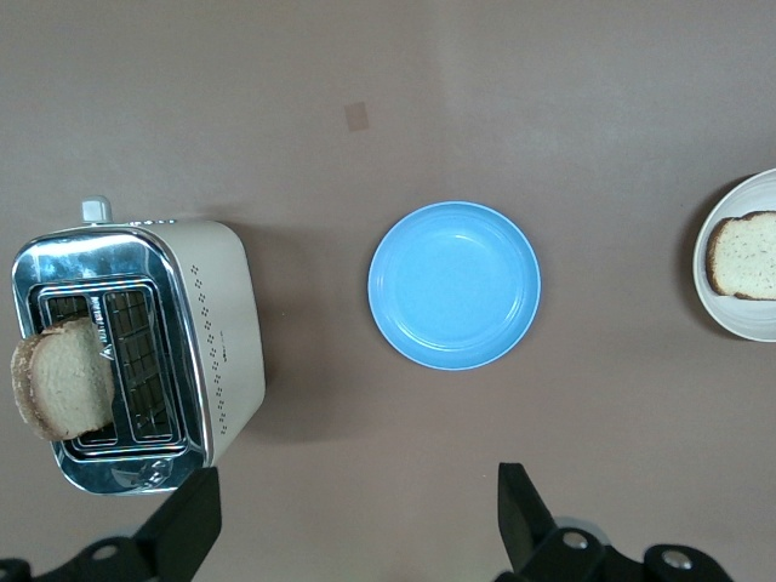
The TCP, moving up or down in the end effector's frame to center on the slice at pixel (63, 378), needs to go 3 cm down.
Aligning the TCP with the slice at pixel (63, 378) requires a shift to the left.
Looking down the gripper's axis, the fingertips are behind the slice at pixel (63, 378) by 23 cm.
